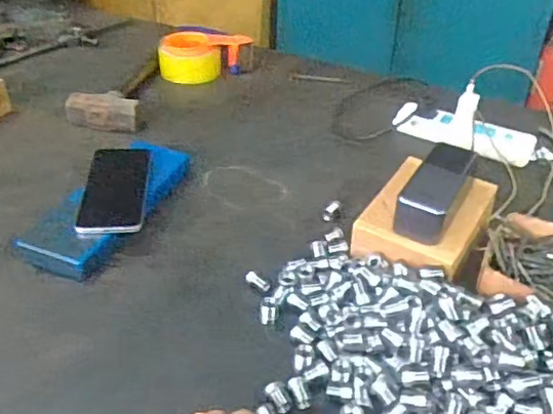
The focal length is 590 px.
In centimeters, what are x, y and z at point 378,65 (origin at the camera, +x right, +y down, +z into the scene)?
(41.5, -58.0, 240.3)

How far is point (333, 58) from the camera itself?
2410 millimetres

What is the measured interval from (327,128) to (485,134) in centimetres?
24.1

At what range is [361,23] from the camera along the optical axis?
2340 mm

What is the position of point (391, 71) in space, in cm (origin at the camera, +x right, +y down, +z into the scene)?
(46.8, -55.3, 239.5)

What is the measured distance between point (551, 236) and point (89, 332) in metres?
0.51

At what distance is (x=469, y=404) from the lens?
50.4cm

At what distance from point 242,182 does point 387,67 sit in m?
1.75

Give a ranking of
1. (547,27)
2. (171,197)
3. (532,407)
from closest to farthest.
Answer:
(532,407) < (171,197) < (547,27)

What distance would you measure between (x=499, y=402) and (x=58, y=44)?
1039 mm

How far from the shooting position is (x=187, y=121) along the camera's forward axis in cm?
95.0

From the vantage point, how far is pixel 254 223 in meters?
0.76

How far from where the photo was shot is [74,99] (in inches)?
35.76

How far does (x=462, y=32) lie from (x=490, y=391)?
2025 millimetres

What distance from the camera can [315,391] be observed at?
533 millimetres

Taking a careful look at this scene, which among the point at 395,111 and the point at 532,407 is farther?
the point at 395,111

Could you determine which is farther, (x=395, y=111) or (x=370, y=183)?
(x=395, y=111)

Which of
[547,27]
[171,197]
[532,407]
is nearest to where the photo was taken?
[532,407]

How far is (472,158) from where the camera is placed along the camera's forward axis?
0.68 meters

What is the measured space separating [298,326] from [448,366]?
15.0cm

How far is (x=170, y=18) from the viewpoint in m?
2.74

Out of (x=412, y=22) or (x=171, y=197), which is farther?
(x=412, y=22)

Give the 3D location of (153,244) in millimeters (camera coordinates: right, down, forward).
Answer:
(-145, 44, 693)
